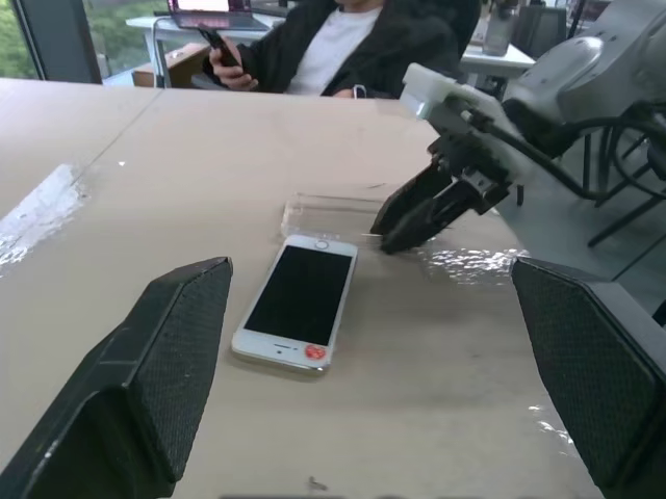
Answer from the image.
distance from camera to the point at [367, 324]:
0.25 m
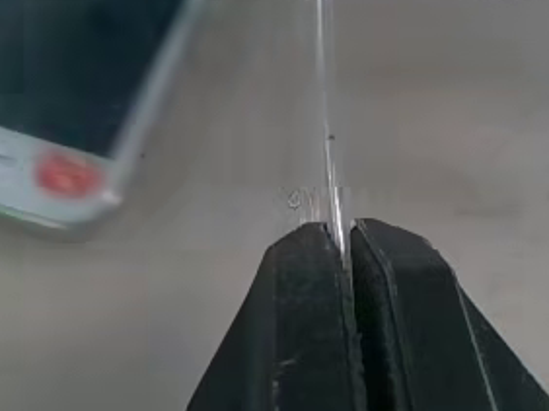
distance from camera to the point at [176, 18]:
0.16 m
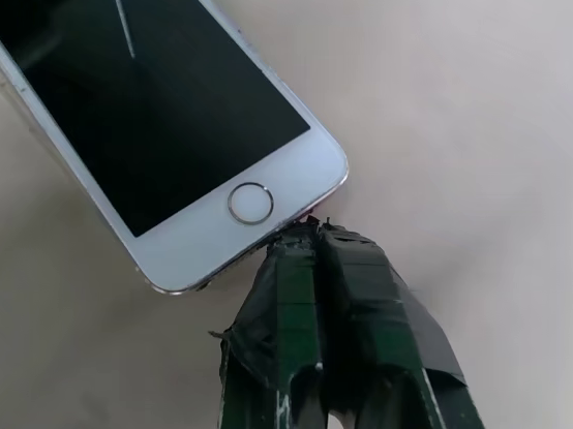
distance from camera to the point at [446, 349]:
0.06 m
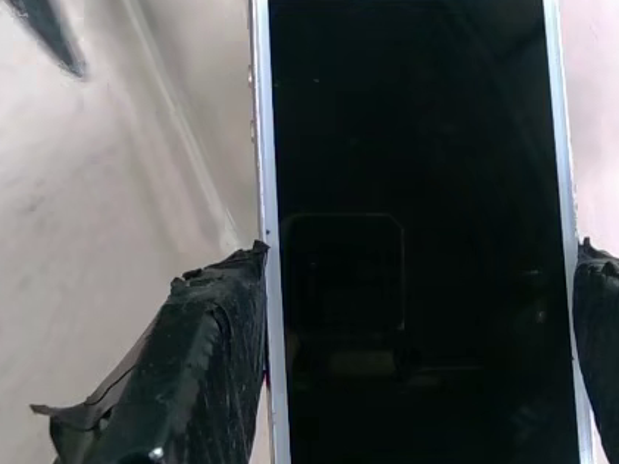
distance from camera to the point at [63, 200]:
0.17 m
